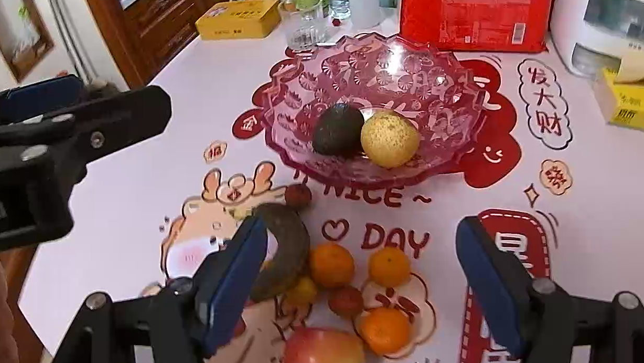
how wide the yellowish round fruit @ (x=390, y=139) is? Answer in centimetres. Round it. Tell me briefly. Edge to edge, the yellowish round fruit @ (x=390, y=139) spans 6 centimetres.
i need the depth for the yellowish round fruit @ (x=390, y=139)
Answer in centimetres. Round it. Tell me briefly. The yellowish round fruit @ (x=390, y=139) lies at roughly 34 centimetres from the camera.
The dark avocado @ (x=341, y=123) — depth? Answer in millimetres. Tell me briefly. Along the camera's viewing axis, the dark avocado @ (x=341, y=123) is 375 millimetres out.
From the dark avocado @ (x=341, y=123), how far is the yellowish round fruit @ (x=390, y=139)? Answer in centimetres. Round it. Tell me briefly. From the dark avocado @ (x=341, y=123) to the yellowish round fruit @ (x=390, y=139) it is 7 centimetres.
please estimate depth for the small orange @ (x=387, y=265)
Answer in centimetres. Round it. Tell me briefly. The small orange @ (x=387, y=265) is at a depth of 28 centimetres.
